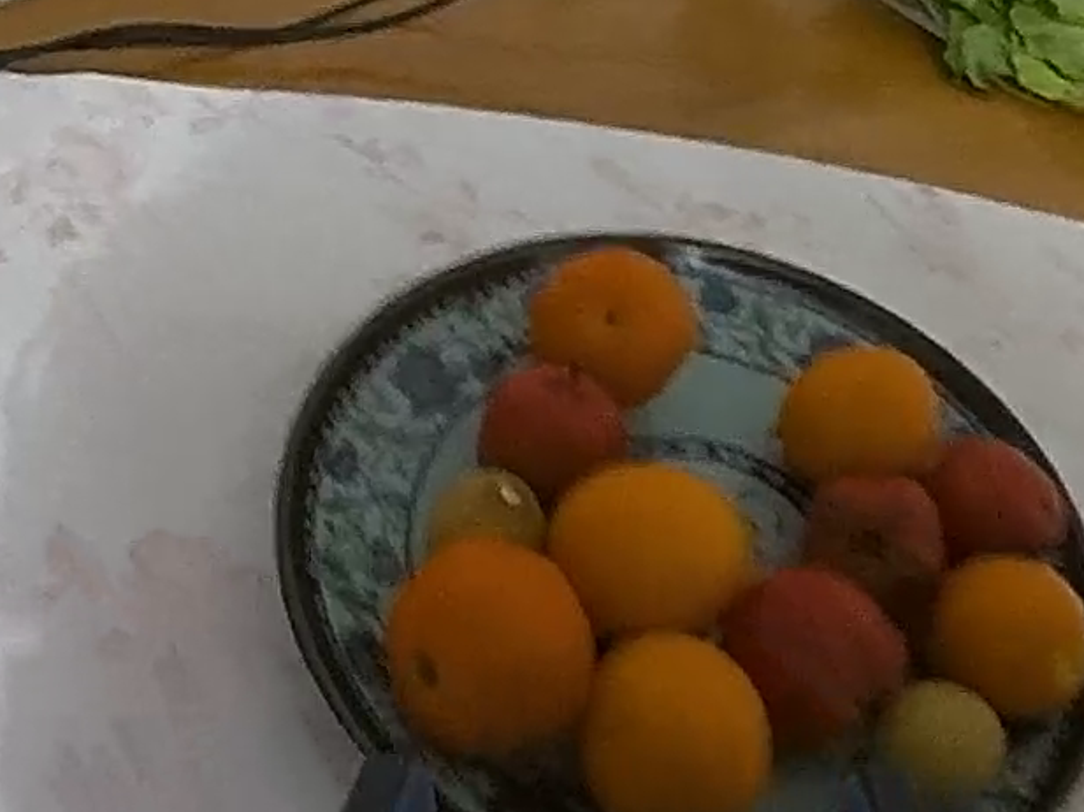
In the comparison between the blue-patterned plate and the orange at (491, 638), the closer to the camera is the orange.
The span of the orange at (491, 638) from edge to edge is 33 mm.
